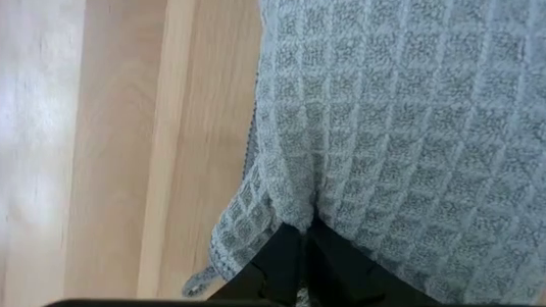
Where does the grey towel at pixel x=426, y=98 sit laterally compared with the fingertips in centimetres?

right by 3.0

For the gripper to line up with the grey towel, what vertical move in the end effector's frame is needed in centimetres?

up by 4.7

